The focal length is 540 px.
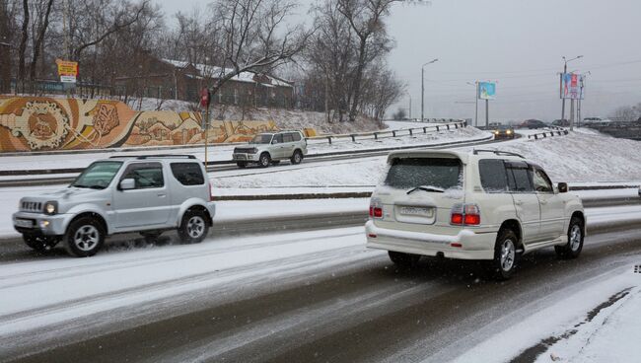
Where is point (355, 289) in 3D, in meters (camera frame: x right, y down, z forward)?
(0.47, 1.46, 7.27)

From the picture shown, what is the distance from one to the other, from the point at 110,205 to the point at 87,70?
151 feet

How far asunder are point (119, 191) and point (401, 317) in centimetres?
584

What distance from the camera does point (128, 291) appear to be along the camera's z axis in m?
6.90

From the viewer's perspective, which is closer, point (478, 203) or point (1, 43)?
point (478, 203)

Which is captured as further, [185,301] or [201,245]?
[201,245]

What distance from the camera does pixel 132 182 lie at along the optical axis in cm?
954

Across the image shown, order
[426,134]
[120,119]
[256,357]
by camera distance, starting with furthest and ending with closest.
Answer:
[426,134] → [120,119] → [256,357]

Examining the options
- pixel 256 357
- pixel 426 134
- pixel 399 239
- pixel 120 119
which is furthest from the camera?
pixel 426 134

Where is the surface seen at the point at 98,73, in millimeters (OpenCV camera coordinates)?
(-20586, -9997, 49781)

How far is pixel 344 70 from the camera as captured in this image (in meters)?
59.8

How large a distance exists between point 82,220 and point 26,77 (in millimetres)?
40634

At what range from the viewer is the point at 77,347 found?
4.96 m

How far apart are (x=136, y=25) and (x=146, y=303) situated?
54394 millimetres

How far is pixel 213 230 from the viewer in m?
12.6

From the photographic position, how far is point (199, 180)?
36.0 ft

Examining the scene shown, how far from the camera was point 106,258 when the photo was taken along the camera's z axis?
29.3ft

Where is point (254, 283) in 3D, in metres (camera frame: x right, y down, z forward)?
(-0.91, 1.42, 7.48)

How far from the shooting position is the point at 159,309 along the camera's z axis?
6164mm

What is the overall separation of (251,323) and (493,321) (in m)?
2.66

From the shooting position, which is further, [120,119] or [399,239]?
[120,119]

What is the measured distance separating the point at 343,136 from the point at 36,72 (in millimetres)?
29255

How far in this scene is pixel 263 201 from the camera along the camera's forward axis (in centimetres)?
1928
